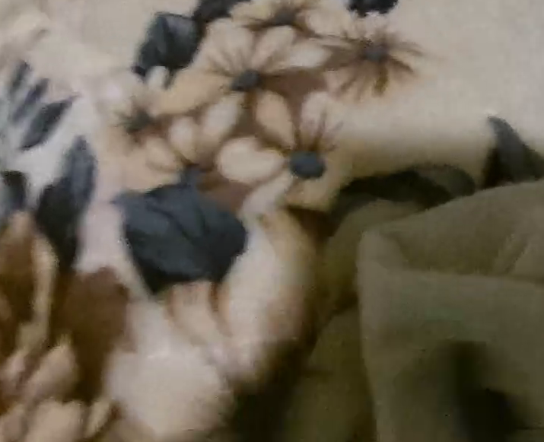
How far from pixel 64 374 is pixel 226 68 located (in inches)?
5.62

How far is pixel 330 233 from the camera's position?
163 mm

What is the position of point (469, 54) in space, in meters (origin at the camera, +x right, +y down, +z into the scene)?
(0.078, -0.070, 0.171)

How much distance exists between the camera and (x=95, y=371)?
0.555 feet

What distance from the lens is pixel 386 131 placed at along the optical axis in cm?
16.9

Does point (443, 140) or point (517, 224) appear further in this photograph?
point (443, 140)

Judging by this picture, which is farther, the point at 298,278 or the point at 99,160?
the point at 99,160

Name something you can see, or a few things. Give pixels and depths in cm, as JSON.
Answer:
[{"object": "floral blanket", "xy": [75, 138], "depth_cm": 19.8}]

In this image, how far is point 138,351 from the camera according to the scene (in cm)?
16.8

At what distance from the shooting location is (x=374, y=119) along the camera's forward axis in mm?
172

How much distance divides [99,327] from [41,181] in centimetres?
7.4

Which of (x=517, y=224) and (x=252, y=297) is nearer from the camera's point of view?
(x=517, y=224)

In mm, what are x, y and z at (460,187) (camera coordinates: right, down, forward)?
(67, -12, 157)

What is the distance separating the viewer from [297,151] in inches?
6.87

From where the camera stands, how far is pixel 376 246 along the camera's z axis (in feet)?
0.46

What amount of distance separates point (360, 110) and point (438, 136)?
3.2 centimetres

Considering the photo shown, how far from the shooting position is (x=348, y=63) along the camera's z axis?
0.592 feet

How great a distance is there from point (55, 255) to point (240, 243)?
0.08 meters
